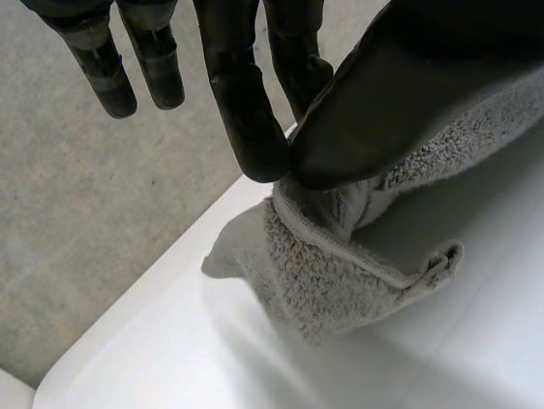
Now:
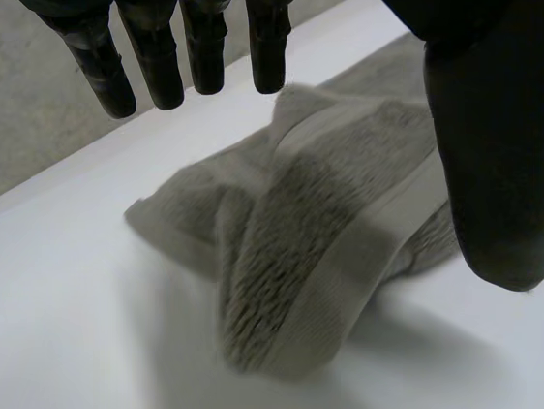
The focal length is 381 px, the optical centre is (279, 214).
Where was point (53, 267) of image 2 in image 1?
[179, 376]
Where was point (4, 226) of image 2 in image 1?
[127, 341]
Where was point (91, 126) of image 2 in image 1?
[171, 229]
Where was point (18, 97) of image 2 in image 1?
[111, 221]
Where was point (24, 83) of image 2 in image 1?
[114, 209]
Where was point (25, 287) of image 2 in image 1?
[161, 398]
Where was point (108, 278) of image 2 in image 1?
[229, 381]
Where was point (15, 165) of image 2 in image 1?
[117, 278]
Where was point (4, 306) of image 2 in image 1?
out of view
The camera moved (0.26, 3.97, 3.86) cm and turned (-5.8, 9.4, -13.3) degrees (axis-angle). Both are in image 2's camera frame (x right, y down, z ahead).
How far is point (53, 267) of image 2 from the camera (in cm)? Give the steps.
Same point in image 1: (179, 376)
Lens distortion: small
Corrected for the turn = (179, 376) rotated by (5.8, -9.4, 13.3) degrees = (82, 306)
Disparity in y = 306 - 267 = 39 px
Pixels from centre = 306 - 214 = 92 px
Depth = (focal length · move down - pixels from centre · move ahead) / disparity = (381 · 3.97 - 92 · 3.86) / 39 = (1512.57 - 355.12) / 39 = 1157.45 / 39 = 29.7 cm
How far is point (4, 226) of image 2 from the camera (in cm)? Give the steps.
Same point in image 1: (127, 341)
Lens distortion: small
Corrected for the turn = (127, 341) rotated by (5.8, -9.4, 13.3) degrees = (31, 261)
Disparity in y = 261 - 226 = 35 px
Pixels from centre = 261 - 214 = 47 px
Depth = (focal length · move down - pixels from centre · move ahead) / disparity = (381 · 3.97 - 47 · 3.86) / 35 = (1512.57 - 181.42) / 35 = 1331.15 / 35 = 38.0 cm
